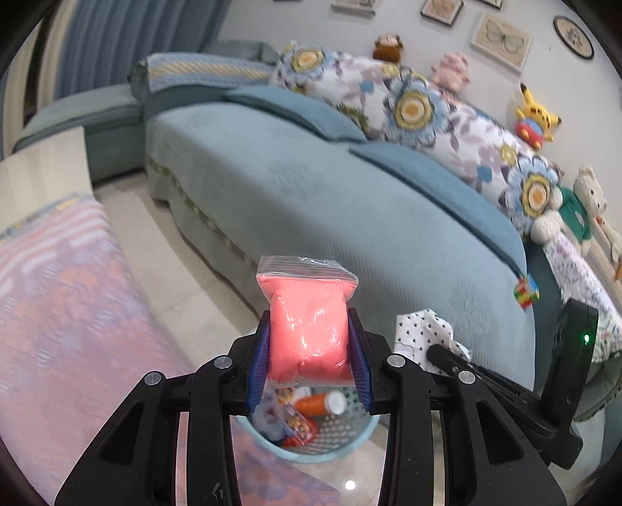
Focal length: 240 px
Estimate the distance that separates the point at <234, 248> and the point at <276, 106>. (in centimeters)
57.0 cm
How far is it from the point at <405, 296> over to the point at <469, 250> (centimeters)?
26.6 cm
Would the point at <334, 321> be farther from the viewpoint than the point at <469, 250>? Answer yes or no.
No
